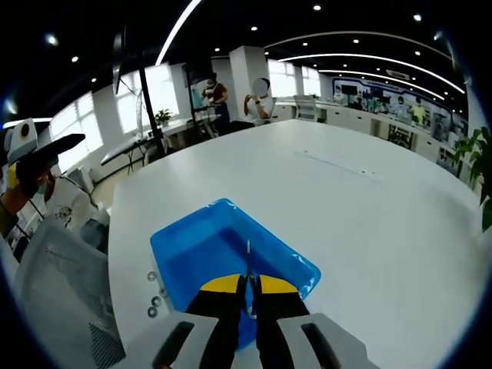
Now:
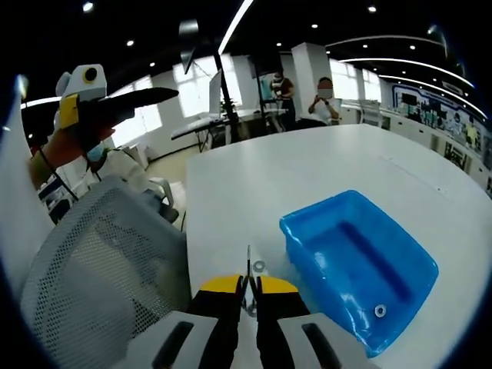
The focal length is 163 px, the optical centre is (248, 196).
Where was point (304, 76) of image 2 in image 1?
[241, 79]
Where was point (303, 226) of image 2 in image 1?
[176, 239]
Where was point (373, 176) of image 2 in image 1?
[279, 174]
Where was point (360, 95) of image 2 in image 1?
[299, 91]
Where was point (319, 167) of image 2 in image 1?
[222, 175]
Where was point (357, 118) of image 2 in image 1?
[293, 114]
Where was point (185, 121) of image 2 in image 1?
[124, 138]
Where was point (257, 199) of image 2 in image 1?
[160, 216]
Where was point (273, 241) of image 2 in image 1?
hidden
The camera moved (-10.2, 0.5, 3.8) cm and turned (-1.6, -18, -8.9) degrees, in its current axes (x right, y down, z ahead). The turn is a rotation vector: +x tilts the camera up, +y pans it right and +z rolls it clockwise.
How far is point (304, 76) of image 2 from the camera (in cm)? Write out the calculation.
Same point in image 1: (241, 79)
Lens distortion: too large to triangulate
Depth by eye ≈ 287.9 cm
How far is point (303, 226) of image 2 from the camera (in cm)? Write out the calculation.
Same point in image 1: (176, 239)
Lens distortion: too large to triangulate
Depth by eye ≈ 18.5 cm
